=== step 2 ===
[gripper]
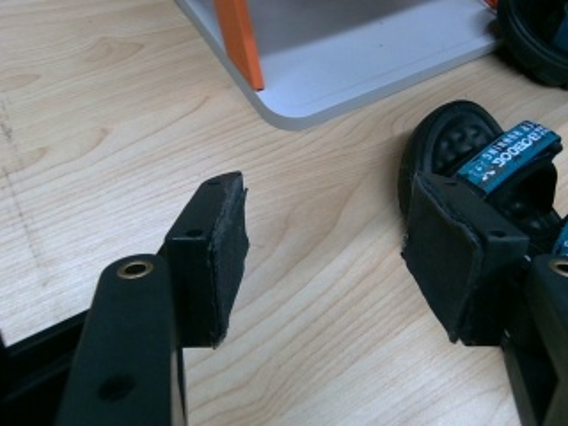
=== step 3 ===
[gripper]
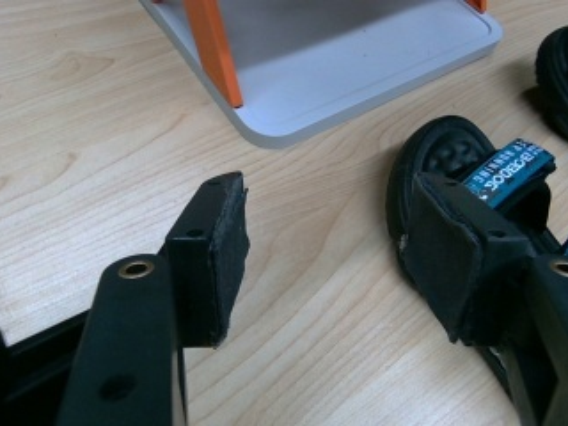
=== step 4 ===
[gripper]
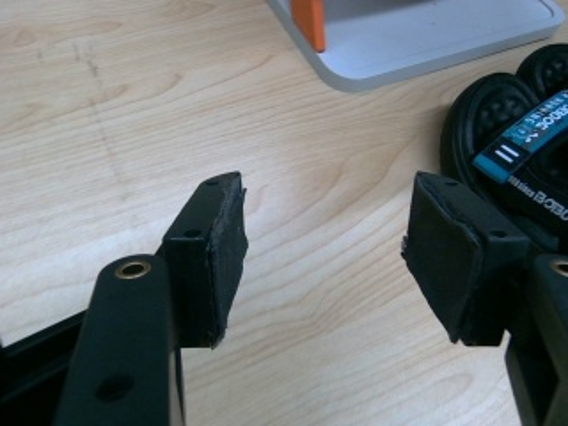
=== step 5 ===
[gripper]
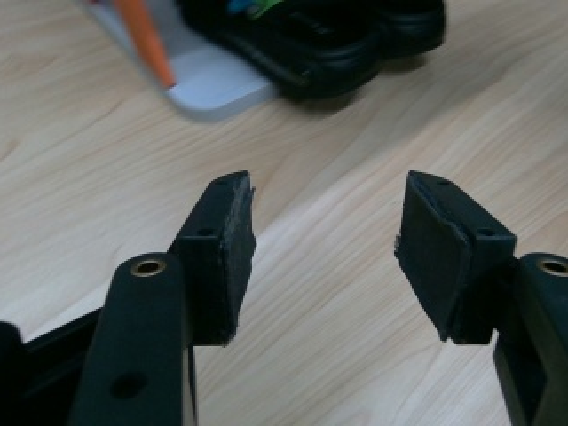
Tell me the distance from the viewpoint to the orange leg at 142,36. 230 mm
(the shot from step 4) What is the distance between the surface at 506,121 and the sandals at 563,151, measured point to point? 34 mm
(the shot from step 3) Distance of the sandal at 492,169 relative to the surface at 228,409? 158 mm
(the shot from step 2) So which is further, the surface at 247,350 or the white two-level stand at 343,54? the white two-level stand at 343,54
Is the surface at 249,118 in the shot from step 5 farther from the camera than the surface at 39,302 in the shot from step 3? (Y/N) Y
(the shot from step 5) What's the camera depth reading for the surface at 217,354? 173 mm
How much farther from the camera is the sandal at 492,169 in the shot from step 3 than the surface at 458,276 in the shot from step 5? 93 mm
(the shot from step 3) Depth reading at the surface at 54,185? 203 mm
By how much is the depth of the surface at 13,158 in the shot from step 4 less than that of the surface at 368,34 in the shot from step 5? 32 mm
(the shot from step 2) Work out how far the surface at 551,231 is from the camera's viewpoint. 185 mm
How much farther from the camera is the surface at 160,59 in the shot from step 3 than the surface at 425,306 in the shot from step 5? 163 mm
